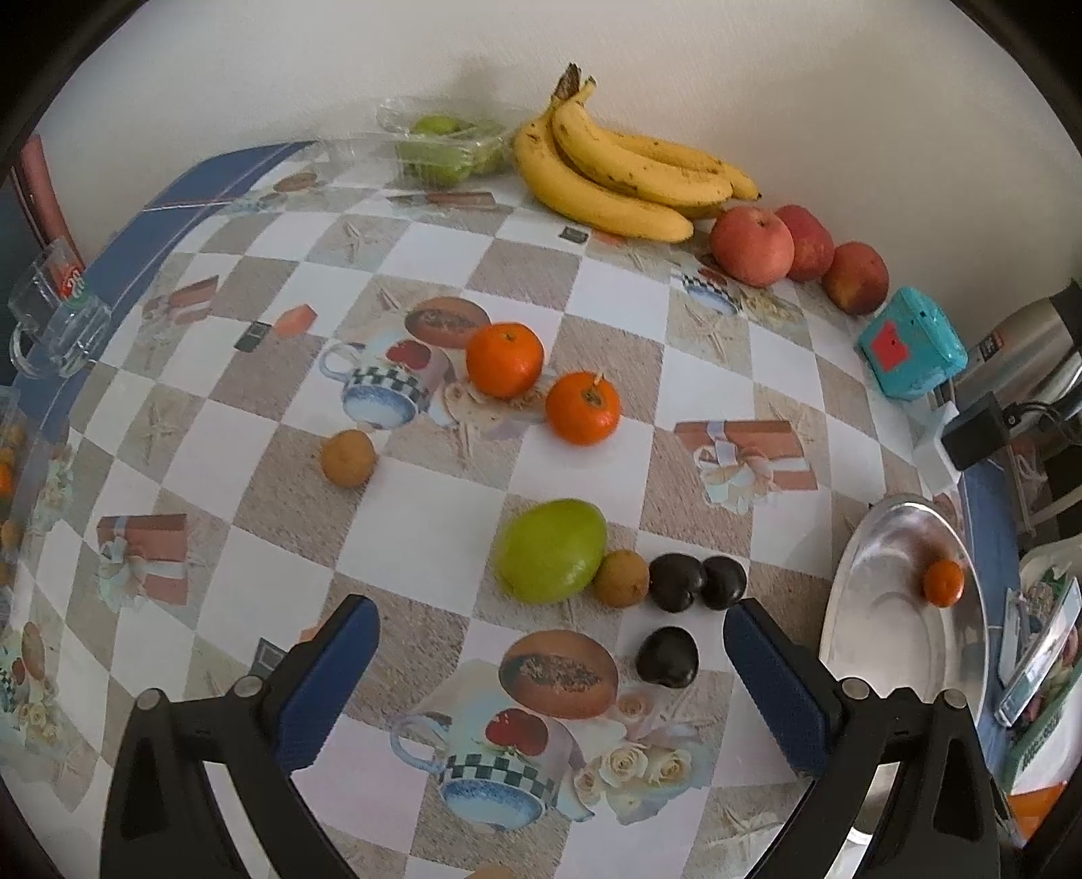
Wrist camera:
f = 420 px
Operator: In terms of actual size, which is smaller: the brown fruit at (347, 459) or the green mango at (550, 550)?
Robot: brown fruit
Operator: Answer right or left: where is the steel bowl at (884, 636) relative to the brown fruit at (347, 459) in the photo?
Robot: right
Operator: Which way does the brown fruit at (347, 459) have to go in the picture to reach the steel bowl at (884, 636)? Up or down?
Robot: down
